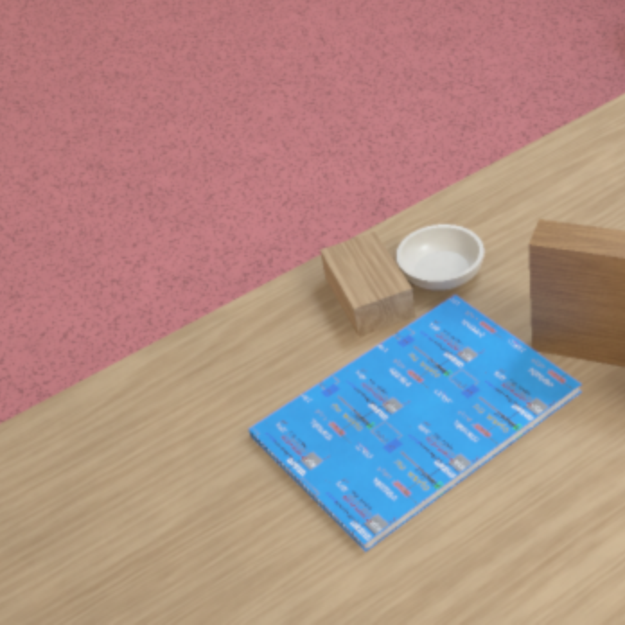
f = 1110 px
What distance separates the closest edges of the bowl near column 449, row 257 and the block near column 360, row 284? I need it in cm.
0.6
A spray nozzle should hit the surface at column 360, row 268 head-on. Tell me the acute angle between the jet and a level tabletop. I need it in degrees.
90
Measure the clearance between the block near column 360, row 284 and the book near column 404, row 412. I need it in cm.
1.2
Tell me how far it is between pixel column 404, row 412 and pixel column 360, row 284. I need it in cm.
14.7
